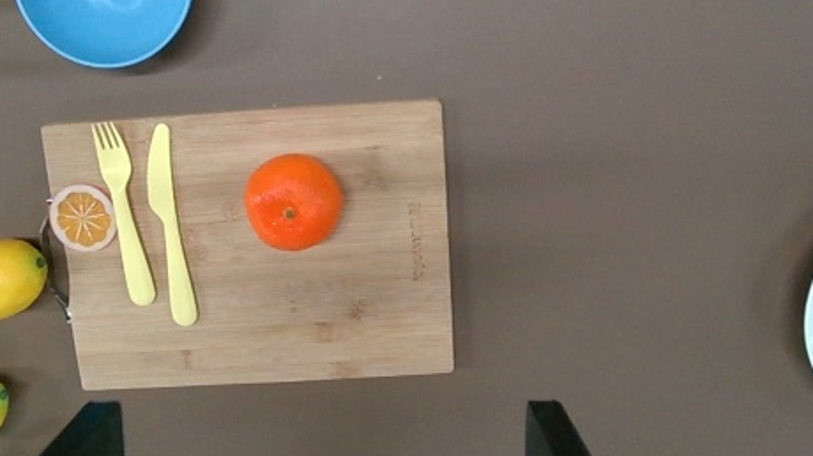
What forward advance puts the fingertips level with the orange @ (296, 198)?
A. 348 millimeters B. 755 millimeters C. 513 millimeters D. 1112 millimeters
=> A
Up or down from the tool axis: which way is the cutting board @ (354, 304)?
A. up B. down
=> B
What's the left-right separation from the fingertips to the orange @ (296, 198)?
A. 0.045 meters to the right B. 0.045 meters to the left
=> B
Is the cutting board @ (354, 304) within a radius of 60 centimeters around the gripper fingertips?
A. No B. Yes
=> B
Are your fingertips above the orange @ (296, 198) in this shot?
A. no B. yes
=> A
